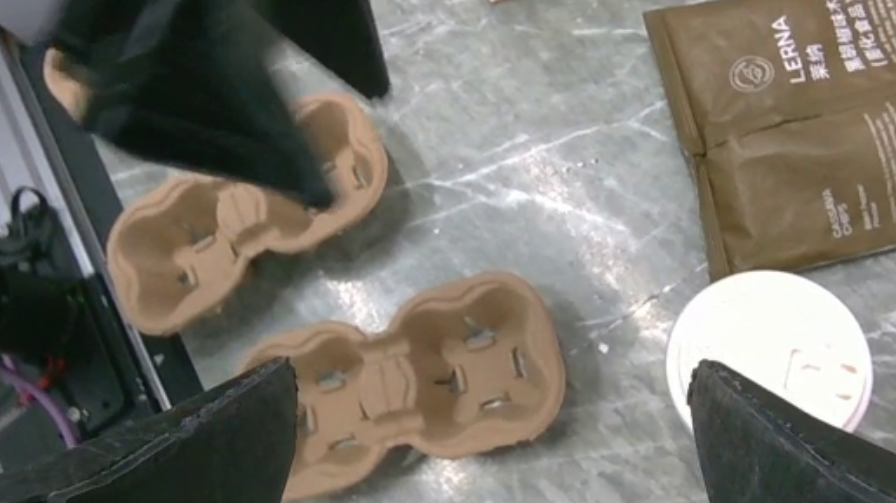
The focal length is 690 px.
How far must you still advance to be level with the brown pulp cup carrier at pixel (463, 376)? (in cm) ~16.3 cm
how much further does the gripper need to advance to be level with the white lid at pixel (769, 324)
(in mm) ~104 mm
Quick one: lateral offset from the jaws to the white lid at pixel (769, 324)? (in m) right by 0.118 m
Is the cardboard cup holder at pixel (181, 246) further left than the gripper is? yes
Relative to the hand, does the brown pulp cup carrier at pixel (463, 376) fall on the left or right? left
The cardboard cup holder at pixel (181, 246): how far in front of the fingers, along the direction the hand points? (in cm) ~27.5 cm
